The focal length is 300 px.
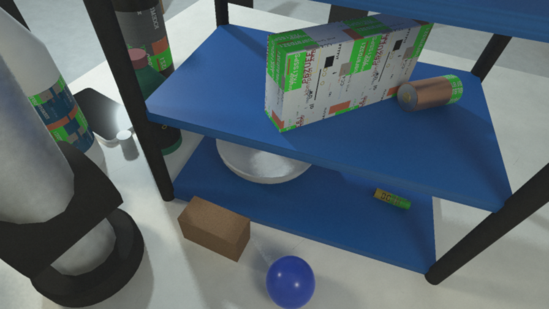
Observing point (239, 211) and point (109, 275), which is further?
point (239, 211)

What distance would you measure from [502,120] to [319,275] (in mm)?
511

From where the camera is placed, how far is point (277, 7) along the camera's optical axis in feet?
8.65

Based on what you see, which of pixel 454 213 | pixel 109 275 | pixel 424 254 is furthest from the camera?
pixel 454 213

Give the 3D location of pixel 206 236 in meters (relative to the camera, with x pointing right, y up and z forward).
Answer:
(-0.082, -0.099, 0.361)

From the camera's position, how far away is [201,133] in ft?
1.03

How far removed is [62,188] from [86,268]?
12.6 centimetres

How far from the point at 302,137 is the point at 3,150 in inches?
9.05

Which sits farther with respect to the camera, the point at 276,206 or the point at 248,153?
the point at 248,153

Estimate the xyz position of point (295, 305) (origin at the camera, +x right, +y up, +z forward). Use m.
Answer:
(0.022, -0.160, 0.317)

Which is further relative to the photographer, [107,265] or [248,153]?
[248,153]

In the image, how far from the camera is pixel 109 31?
0.811 ft

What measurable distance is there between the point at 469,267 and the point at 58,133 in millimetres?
565

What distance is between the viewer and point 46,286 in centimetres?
31.6

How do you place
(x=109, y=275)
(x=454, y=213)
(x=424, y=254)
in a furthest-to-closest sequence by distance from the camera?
(x=454, y=213) > (x=424, y=254) > (x=109, y=275)

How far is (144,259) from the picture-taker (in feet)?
1.23

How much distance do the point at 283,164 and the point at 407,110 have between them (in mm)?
202

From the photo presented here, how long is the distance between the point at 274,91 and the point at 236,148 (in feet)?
0.69

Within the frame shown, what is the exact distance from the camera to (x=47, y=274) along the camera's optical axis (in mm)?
325

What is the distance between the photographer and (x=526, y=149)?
0.55m

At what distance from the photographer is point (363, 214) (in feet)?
1.39

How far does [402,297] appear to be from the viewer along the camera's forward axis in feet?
1.19

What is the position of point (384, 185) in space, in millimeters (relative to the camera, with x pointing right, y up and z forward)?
(169, -47, 459)
